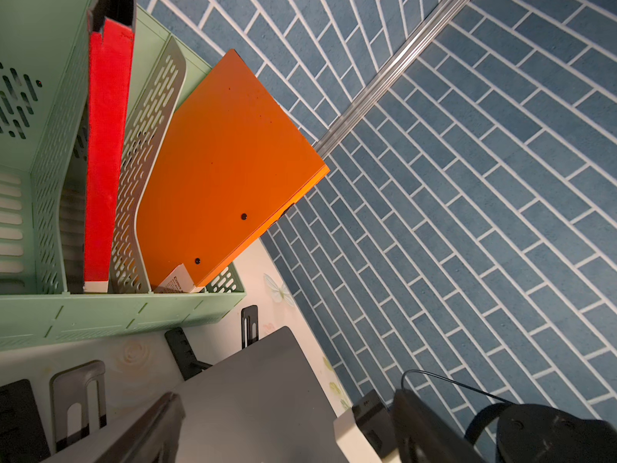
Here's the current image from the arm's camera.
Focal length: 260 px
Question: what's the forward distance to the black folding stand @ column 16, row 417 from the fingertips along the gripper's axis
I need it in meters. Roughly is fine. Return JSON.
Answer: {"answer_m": 0.08}

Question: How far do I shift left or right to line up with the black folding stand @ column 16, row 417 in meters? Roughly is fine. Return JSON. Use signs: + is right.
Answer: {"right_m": -0.25}

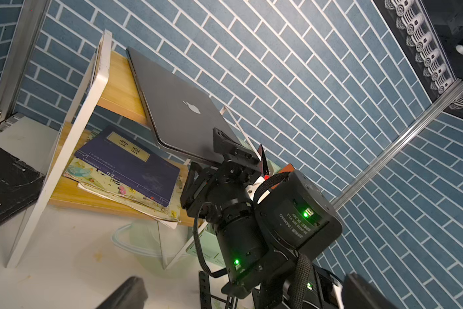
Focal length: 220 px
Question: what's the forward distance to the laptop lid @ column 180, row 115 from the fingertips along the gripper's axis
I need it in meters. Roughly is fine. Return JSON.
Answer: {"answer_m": 0.24}

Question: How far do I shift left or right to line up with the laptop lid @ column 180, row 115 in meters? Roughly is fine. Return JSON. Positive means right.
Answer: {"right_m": -0.09}

